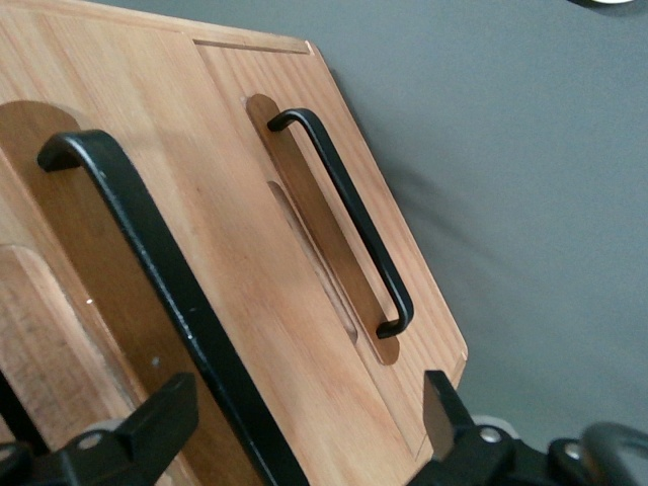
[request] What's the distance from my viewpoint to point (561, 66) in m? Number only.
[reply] 0.276
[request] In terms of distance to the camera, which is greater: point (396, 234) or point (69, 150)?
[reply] point (396, 234)
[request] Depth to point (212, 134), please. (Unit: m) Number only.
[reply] 0.202
